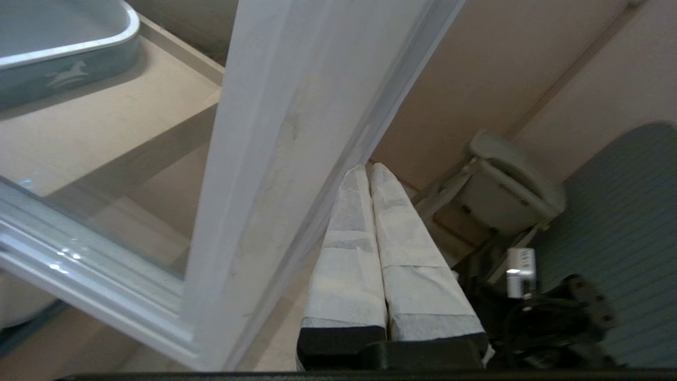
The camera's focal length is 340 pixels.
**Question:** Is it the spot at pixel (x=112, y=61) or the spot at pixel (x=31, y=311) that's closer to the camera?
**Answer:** spot at pixel (x=112, y=61)

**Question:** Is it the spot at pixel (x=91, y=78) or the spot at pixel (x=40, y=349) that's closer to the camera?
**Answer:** spot at pixel (x=91, y=78)

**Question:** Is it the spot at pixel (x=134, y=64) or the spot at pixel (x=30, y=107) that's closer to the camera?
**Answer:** spot at pixel (x=30, y=107)

